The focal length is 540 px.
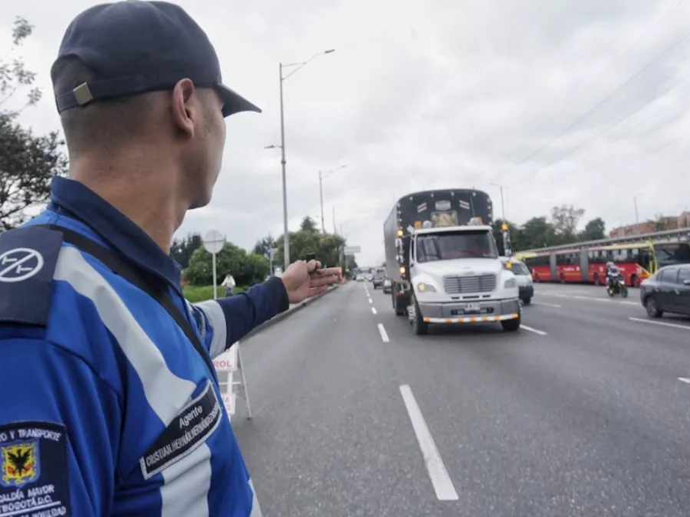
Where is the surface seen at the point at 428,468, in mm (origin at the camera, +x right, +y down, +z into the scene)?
(633, 1612, 4234)

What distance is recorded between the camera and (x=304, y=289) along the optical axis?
2569 millimetres

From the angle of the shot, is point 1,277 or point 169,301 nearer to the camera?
point 1,277

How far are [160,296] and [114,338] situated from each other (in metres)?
0.23

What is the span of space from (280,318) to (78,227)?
1840 centimetres

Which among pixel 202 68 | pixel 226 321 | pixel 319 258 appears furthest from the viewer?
pixel 319 258

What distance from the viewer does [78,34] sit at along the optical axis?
3.63 feet

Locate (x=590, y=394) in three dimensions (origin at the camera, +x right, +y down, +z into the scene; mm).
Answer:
(2817, 1573, 6554)

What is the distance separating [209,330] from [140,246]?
98 centimetres

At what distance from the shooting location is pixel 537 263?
44389 mm

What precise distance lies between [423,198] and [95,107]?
48.2ft

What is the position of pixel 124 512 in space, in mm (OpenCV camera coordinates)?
(-343, 396, 813)

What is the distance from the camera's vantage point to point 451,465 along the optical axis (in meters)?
4.28

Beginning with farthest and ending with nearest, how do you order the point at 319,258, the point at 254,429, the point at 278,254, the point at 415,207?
the point at 278,254 → the point at 415,207 → the point at 254,429 → the point at 319,258

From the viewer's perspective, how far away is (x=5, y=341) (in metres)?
0.69

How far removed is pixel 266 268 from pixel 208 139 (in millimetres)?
44165

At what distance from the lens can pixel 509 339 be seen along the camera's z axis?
11529 mm

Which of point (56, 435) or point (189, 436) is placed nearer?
point (56, 435)

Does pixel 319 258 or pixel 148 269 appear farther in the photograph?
pixel 319 258

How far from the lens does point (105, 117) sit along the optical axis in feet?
3.65

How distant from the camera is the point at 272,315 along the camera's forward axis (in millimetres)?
2482

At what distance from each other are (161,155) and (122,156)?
3.4 inches

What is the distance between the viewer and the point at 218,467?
993 mm
